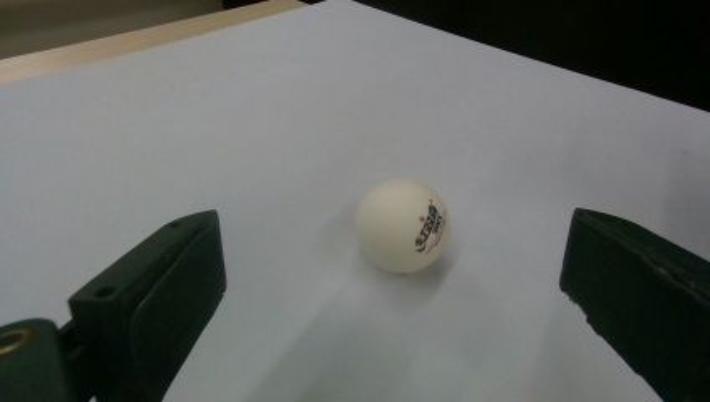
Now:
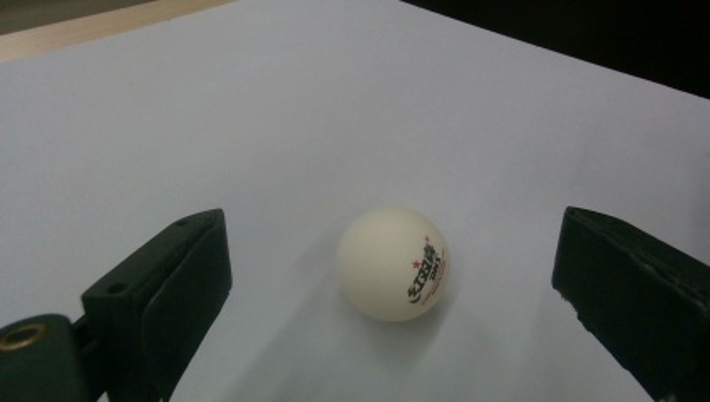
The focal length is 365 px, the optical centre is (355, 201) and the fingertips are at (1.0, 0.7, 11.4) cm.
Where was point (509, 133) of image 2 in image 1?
[505, 132]
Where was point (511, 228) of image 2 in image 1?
[507, 209]
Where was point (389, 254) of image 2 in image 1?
[398, 213]
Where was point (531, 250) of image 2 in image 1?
[525, 227]
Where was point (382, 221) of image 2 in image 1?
[393, 187]
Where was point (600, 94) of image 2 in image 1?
[589, 101]
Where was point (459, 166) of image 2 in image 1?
[460, 158]
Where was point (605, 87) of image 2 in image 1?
[594, 95]
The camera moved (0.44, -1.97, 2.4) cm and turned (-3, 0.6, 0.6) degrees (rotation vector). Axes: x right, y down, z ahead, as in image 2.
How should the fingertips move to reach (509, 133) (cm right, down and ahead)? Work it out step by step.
Same point in image 1: (505, 132)
Lens distortion: small
Corrected for the turn = (505, 132) rotated by (3, -0.6, -0.6) degrees = (501, 111)
Shift in y = 111 − 133 = -22 px
Pixels from centre = 111 − 201 = -90 px
Depth = (focal length × move down − pixels from centre × move ahead) ÷ shift = (365 × (-1.97) − (-90) × 2.4) ÷ (-22) = (-719.05 − (-216)) ÷ (-22) = -503.05 ÷ (-22) = 22.9 cm
Right of the camera = (x − centre x) × depth ÷ focal length = (509 − 355) × 22.9 ÷ 365 = 9.7 cm
Down from the camera = (y − centre y) × depth ÷ focal length = (133 − 201) × 22.9 ÷ 365 = -4.3 cm
From the fingertips = (right, down, depth) − fingertips = (9.7, -4.3, 22.9) − (1.0, 0.7, 11.4) = (8.7, -5.0, 11.5) cm
Between the fingers? no
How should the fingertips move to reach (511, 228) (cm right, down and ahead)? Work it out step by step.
Same point in image 1: (507, 209)
Lens distortion: small
Corrected for the turn = (507, 209) rotated by (3, -0.6, -0.6) degrees = (503, 188)
Shift in y = 188 − 228 = -40 px
Pixels from centre = 188 − 201 = -13 px
Depth = (focal length × move down − pixels from centre × move ahead) ÷ shift = (365 × (-1.97) − (-13) × 2.4) ÷ (-40) = (-719.05 − (-31.2)) ÷ (-40) = -687.85 ÷ (-40) = 17.2 cm
Right of the camera = (x − centre x) × depth ÷ focal length = (511 − 355) × 17.2 ÷ 365 = 7.4 cm
Down from the camera = (y − centre y) × depth ÷ focal length = (228 − 201) × 17.2 ÷ 365 = 1.3 cm
From the fingertips = (right, down, depth) − fingertips = (7.4, 1.3, 17.2) − (1.0, 0.7, 11.4) = (6.4, 0.6, 5.8) cm
Between the fingers? no
